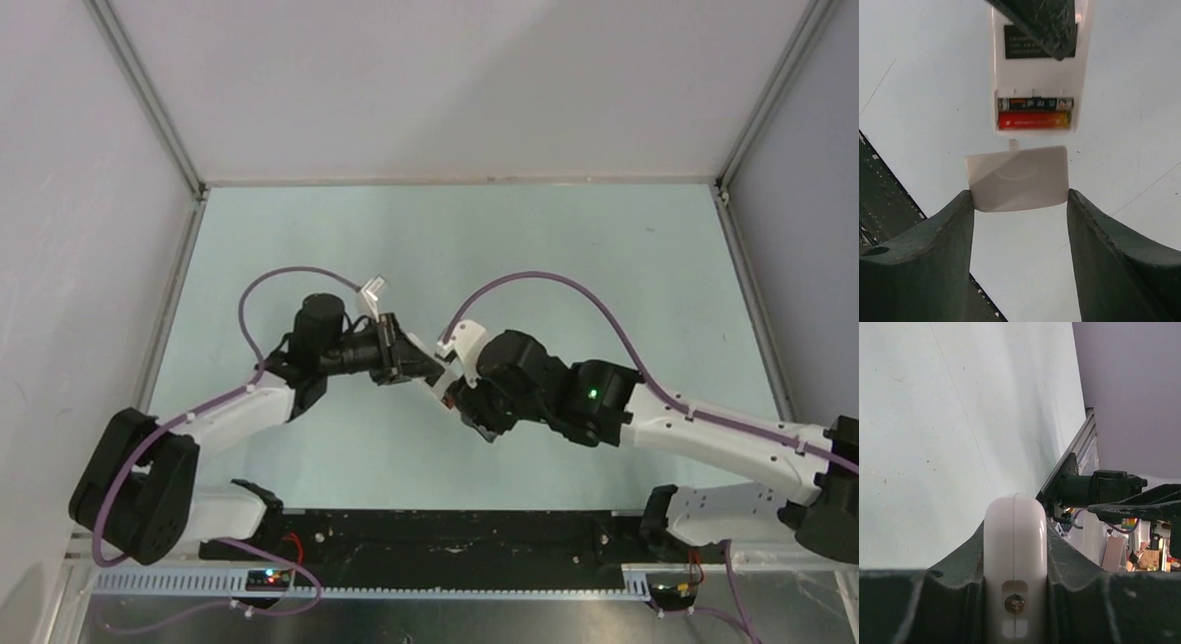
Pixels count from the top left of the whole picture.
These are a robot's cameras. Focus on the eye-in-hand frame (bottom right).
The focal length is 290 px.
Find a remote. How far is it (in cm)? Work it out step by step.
Location: (1016, 517)
Edges: (983, 568), (1046, 568)
Span in the image = 1046 - 983 = 63 px
Actual span ≈ 1.7 cm
Depth = focal length × actual span / span in the image = 290 × 1.7 / 63 = 7.8 cm
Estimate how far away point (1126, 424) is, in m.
0.744
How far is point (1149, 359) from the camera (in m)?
0.640
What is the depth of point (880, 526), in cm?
23.0
